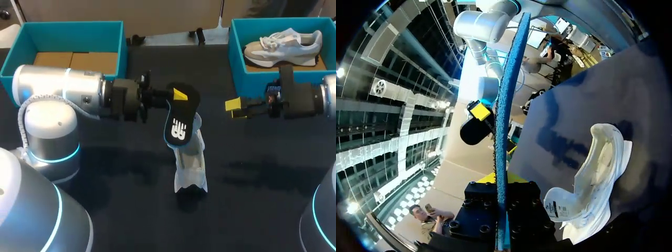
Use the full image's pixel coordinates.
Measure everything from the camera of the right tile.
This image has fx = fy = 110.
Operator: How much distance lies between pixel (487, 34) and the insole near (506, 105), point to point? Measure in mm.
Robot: Just about 370 millimeters.
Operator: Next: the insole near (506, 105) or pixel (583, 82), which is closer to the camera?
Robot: The insole near (506, 105), it seems.
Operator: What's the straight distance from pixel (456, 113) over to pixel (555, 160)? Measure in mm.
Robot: About 2246 millimeters apart.
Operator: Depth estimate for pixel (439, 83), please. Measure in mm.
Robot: Close to 5231 millimeters.
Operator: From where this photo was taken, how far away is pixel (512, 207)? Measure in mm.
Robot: Depth: 62 millimeters.
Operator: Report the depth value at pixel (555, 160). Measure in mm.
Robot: Estimated at 400 millimeters.
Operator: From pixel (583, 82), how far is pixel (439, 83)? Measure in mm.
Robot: It's about 6643 millimeters.
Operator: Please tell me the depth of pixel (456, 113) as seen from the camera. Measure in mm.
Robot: Around 2236 millimeters.
